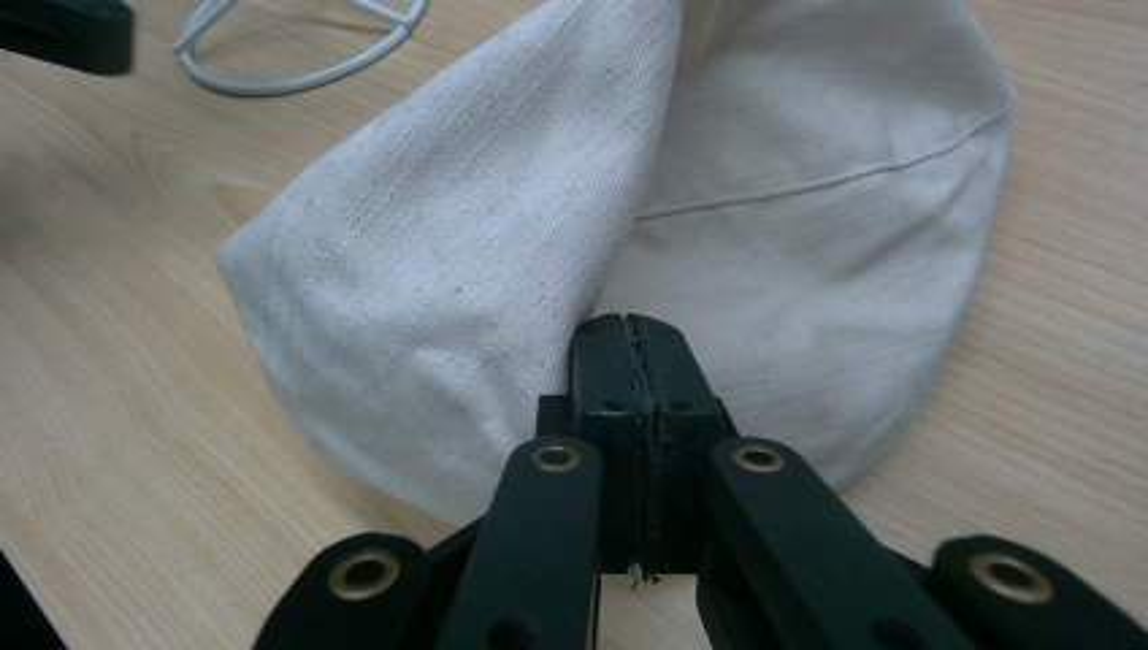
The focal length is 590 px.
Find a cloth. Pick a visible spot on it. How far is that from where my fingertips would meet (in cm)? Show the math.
Where the fingertips would meet: pixel (619, 359), depth ≈ 11.2 cm
Cloth: pixel (542, 228), depth ≈ 11.6 cm
Ahead = object depth − fingertip depth = 11.6 − 11.2 = 0.4 cm
Right of the fingertips ≈ -1.5 cm
Down from the fingertips ≈ -2.5 cm
Distance = √(ahead² + right² + down²) = √(0.4² + (-1.5)² + (-2.5)²) = 2.9 cm
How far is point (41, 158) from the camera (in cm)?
27.7
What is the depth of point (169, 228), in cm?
24.0
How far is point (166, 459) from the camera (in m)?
0.18
